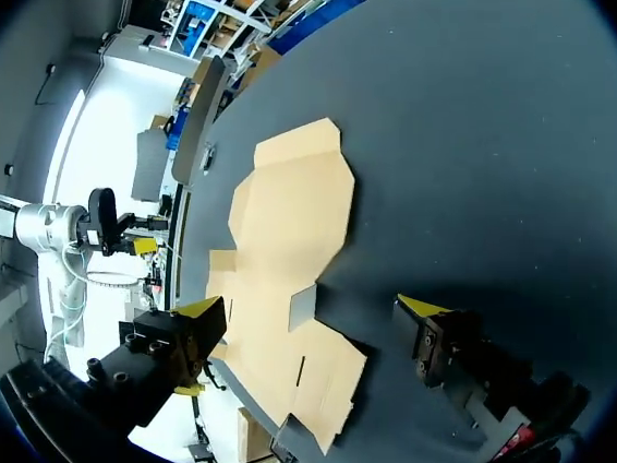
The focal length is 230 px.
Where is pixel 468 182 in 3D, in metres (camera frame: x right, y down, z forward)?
(0.111, -0.033, 0.129)

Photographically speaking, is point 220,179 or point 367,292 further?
point 220,179

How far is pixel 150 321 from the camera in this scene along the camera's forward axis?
0.066m

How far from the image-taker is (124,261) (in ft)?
7.813

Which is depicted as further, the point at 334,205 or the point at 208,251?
the point at 208,251

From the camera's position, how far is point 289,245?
0.883ft

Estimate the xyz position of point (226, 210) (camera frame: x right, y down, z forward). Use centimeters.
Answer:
(-16.8, -4.2, 44.7)

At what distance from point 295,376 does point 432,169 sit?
0.824 feet

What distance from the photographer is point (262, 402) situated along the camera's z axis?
10.61 inches

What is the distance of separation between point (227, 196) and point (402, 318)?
0.437 metres

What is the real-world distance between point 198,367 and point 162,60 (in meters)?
3.923

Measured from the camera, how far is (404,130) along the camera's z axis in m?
0.172

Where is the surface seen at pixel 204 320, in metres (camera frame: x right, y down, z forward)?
(-0.045, 0.039, 0.087)

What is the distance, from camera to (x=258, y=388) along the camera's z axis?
27.9 centimetres

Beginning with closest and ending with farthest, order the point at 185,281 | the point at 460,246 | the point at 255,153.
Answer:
the point at 460,246, the point at 255,153, the point at 185,281

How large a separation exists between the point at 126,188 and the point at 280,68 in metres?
3.159

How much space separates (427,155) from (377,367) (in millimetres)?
175

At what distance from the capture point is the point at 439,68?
5.68 inches

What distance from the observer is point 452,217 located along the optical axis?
0.137 m

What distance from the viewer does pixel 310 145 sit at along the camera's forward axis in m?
0.267

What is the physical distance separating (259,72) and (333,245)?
1978 mm

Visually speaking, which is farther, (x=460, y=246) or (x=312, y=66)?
(x=312, y=66)

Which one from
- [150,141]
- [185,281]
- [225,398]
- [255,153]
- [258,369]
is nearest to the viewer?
[258,369]
